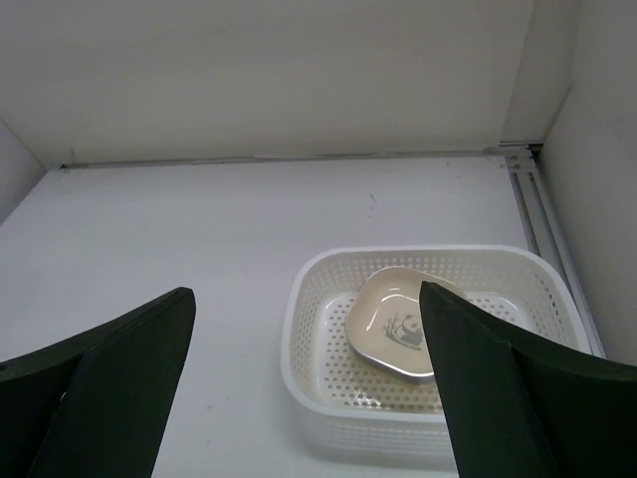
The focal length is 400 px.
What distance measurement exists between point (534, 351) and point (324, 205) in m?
0.69

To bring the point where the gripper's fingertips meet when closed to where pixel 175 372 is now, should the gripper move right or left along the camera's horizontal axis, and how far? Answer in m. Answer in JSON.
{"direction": "left", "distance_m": 0.043}

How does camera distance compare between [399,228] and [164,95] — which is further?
[164,95]

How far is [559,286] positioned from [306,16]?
575 mm

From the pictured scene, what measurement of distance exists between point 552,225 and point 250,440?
1.959 ft

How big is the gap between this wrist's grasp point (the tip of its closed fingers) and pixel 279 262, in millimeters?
546

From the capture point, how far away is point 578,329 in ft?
1.50

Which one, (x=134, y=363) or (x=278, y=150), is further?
(x=278, y=150)

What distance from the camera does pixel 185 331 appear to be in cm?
13.9

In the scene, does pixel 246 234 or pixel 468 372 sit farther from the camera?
pixel 246 234

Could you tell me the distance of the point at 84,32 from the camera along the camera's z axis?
73.1cm

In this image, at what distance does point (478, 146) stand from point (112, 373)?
85.7 centimetres

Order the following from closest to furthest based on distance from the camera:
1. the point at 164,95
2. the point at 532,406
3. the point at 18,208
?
the point at 532,406
the point at 164,95
the point at 18,208

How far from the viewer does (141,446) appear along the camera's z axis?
105 millimetres

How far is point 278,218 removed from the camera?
76.2 cm

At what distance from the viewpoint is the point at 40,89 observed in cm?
84.3

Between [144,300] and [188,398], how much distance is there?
0.689ft

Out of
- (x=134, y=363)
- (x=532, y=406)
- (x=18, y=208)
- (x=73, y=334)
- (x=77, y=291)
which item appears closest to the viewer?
(x=532, y=406)

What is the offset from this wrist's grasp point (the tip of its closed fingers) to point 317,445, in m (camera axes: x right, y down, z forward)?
(0.001, 0.237, 0.343)

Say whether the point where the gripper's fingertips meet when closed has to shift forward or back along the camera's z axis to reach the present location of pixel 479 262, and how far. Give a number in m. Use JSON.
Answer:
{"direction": "forward", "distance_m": 0.407}

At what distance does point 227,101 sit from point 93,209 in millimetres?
384

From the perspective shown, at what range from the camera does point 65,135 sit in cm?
93.7

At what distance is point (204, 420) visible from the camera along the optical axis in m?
0.53

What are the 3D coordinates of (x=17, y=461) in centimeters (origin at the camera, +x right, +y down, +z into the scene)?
(-5.1, 3.7, 6.5)

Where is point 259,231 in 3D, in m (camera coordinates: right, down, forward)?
(-0.116, -0.020, 0.745)

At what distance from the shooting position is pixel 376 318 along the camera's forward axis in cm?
53.4

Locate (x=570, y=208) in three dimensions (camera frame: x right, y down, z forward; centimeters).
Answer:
(43.3, -5.8, 67.4)
